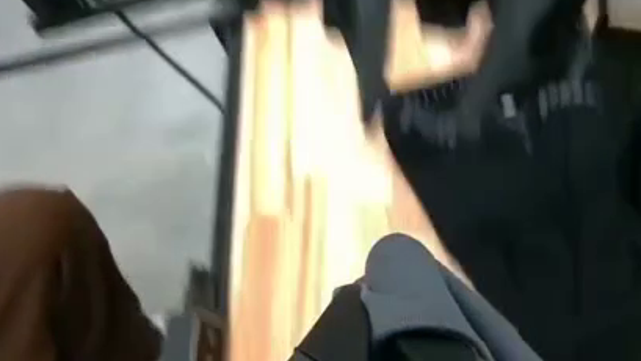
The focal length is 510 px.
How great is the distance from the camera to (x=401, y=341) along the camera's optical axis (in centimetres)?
7.9

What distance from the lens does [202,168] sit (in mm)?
1384

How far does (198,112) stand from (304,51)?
3.373 feet

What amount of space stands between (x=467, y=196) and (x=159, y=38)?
60.84 inches

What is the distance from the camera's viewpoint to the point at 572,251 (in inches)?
12.86

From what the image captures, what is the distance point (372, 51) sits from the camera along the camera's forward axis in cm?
15.8

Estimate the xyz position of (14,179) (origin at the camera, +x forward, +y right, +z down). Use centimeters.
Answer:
(157.2, -95.2, -0.1)

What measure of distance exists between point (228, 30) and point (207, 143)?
2.883ft

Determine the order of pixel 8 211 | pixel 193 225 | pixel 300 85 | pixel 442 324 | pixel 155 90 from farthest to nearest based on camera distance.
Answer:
pixel 155 90
pixel 193 225
pixel 8 211
pixel 300 85
pixel 442 324

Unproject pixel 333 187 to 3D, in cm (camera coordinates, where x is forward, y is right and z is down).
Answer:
(43.2, 1.1, 0.7)

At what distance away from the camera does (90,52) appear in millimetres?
1782

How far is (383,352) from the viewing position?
0.083 meters

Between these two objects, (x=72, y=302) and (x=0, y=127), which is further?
(x=0, y=127)

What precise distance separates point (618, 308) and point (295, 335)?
0.218 metres

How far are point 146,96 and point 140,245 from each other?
51.4 cm

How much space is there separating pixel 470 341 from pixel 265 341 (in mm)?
319

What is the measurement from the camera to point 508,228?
35.3cm

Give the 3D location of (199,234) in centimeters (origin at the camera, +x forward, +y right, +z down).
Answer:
(128.1, -30.7, 13.9)

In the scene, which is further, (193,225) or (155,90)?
(155,90)

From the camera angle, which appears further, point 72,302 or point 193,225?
point 193,225

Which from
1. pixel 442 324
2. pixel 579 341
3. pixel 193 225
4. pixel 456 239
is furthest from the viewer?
pixel 193 225

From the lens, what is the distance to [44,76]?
1.790m

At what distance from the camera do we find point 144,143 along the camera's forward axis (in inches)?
58.85
